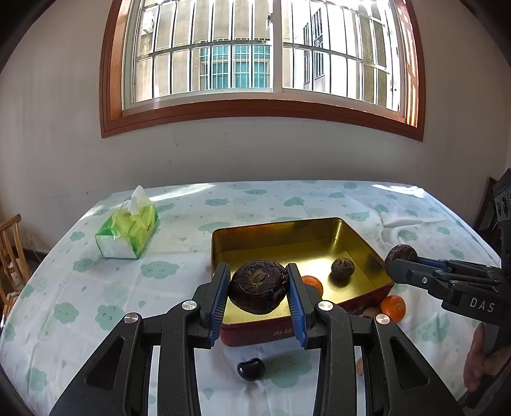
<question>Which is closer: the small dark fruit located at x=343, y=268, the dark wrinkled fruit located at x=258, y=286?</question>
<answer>the dark wrinkled fruit</answer>
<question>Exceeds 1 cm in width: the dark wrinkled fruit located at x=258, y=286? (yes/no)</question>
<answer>yes</answer>
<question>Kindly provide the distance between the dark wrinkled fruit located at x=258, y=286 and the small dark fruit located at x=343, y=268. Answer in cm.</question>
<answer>approximately 21.5 cm</answer>
